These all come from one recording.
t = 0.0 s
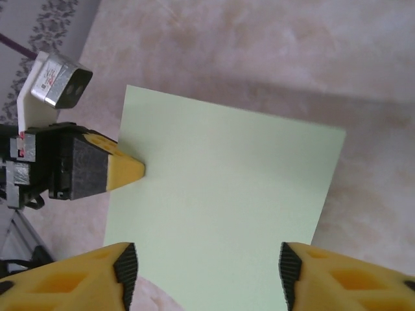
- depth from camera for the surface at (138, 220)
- 10 inches
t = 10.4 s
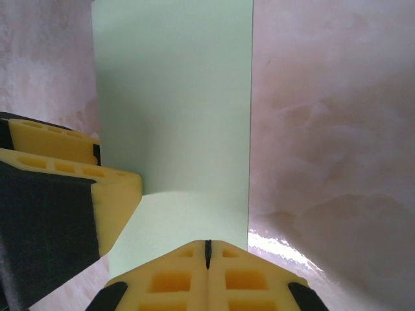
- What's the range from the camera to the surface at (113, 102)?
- 6 inches
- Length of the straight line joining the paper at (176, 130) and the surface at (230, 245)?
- 3 inches
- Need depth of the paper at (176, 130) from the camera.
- 5 inches
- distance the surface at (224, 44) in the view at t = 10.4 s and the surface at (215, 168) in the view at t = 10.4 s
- 2 inches
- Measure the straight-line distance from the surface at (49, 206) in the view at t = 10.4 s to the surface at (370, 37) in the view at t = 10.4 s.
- 5 inches
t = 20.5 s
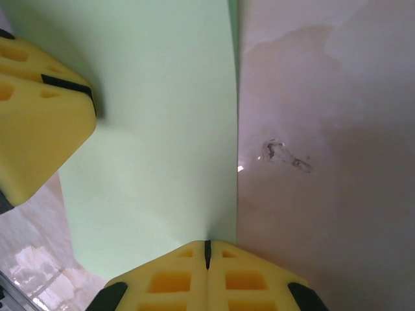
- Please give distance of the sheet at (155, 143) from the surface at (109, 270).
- 4 inches
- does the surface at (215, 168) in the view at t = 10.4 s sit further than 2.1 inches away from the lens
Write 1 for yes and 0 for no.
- 1
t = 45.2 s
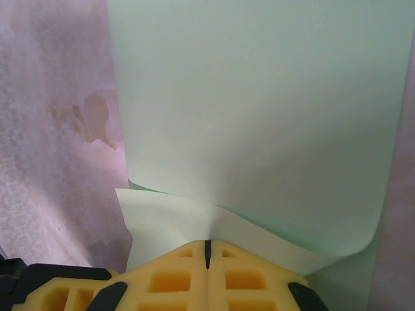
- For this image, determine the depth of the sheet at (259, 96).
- 3 inches
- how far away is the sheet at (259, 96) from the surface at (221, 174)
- 1 inch
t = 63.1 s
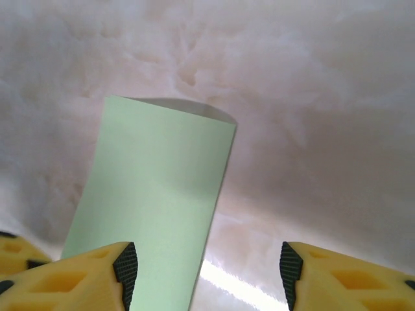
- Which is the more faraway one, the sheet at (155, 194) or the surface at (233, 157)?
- the sheet at (155, 194)
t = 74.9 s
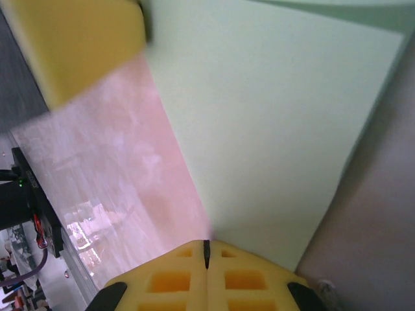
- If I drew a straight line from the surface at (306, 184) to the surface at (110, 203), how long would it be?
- 5 inches
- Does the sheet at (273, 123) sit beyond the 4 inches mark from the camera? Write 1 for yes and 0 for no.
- 0
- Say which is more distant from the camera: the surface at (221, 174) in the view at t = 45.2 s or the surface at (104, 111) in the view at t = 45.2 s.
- the surface at (104, 111) in the view at t = 45.2 s
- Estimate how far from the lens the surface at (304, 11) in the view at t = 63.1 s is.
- 5 inches
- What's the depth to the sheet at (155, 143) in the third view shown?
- 4 inches
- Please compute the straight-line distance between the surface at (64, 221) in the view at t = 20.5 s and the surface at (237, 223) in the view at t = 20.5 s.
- 5 inches
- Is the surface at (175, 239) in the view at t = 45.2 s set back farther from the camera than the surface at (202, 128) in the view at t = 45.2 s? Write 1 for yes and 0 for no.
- 1
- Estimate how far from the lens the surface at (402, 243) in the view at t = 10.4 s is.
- 3 inches
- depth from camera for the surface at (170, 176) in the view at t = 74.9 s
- 4 inches
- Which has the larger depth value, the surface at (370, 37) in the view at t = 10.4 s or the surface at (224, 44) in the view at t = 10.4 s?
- the surface at (224, 44) in the view at t = 10.4 s
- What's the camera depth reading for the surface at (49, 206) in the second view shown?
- 4 inches
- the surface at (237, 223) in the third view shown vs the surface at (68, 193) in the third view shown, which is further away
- the surface at (68, 193) in the third view shown
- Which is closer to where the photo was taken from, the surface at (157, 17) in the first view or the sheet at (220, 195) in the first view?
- the sheet at (220, 195) in the first view
